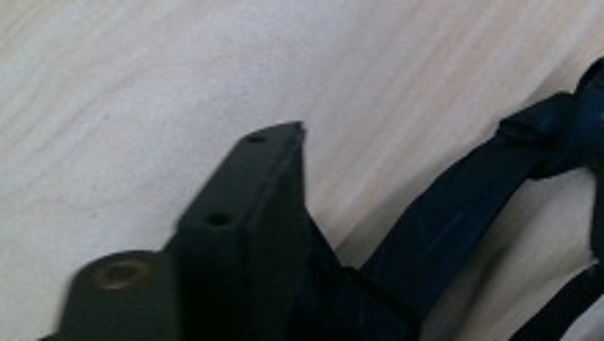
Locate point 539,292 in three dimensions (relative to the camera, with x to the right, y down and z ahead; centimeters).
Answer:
(5.1, 2.6, 12.1)

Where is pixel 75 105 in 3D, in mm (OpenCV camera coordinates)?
(-50, -15, 146)

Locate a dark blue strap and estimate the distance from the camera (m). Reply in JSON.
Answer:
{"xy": [448, 221], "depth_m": 0.107}

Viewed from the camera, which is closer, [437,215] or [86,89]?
[437,215]

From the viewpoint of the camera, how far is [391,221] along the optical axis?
12.9cm

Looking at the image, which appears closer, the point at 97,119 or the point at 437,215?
the point at 437,215

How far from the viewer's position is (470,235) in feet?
0.349

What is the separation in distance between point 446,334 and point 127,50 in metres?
0.095

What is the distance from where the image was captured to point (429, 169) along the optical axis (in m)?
0.128

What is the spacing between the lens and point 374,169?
13.1 cm

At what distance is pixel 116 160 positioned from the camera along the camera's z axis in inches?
5.62

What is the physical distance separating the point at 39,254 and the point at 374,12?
9.2 cm

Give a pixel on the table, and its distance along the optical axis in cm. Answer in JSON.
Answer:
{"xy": [105, 6], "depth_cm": 14.6}

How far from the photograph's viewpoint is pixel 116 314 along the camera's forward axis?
6.9 cm

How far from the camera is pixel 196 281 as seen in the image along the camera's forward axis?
0.258ft

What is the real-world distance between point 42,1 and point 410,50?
0.085 meters

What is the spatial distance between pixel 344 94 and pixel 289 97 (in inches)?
0.48

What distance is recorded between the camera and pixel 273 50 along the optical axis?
0.137 meters

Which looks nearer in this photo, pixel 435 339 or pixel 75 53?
pixel 435 339
